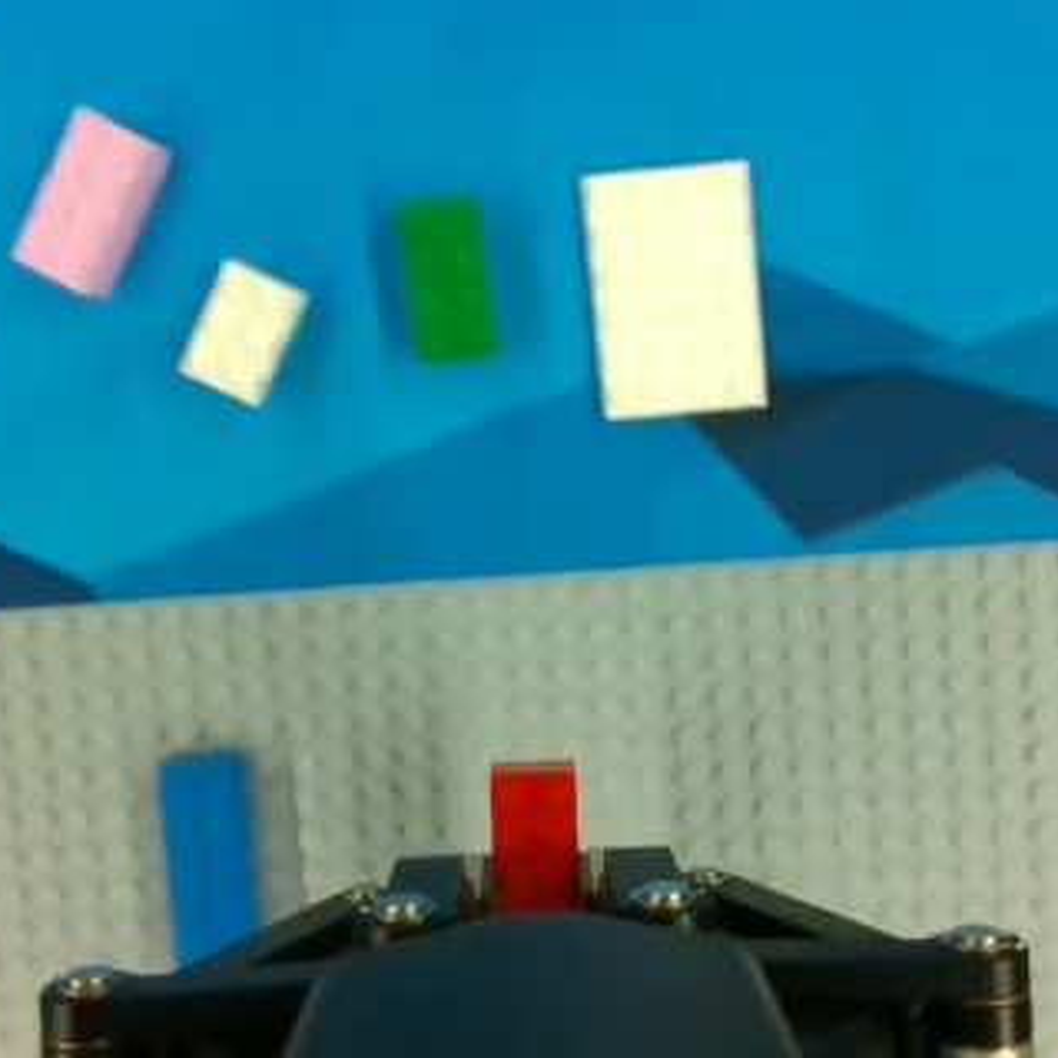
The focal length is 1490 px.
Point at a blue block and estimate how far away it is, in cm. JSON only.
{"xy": [210, 837], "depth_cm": 30.7}
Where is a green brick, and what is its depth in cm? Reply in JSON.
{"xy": [439, 223], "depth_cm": 29.5}
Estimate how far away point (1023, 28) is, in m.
0.295
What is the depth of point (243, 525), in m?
0.311
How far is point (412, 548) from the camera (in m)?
0.311
